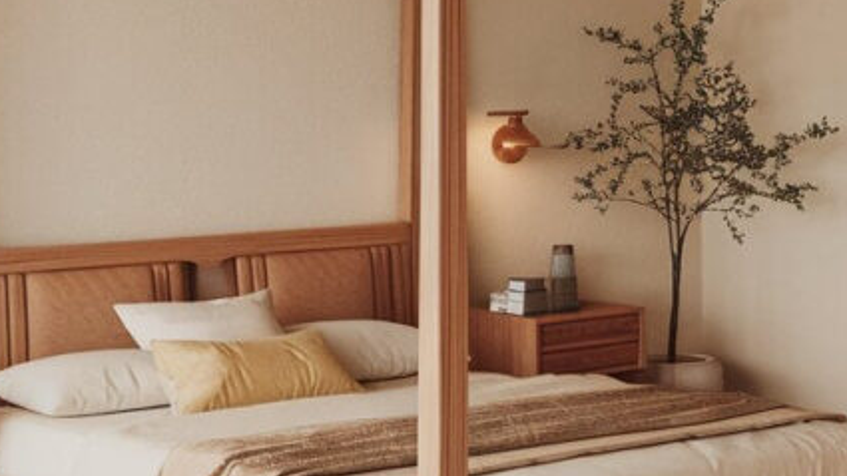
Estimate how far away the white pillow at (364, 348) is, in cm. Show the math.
Opposite edges: (295, 328), (417, 328)
True span: about 36.1 cm
Apparent span = 417 - 295 = 122 px
Focal length: about 2010 px
Depth = focal length * true span / apparent span = 2010 * 36.1 / 122 = 594.8 cm
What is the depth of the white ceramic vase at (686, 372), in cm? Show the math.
Opposite edges: (648, 374), (724, 374)
True span: about 26.9 cm
Apparent span = 724 - 648 = 76 px
Depth = focal length * true span / apparent span = 2010 * 26.9 / 76 = 711.4 cm
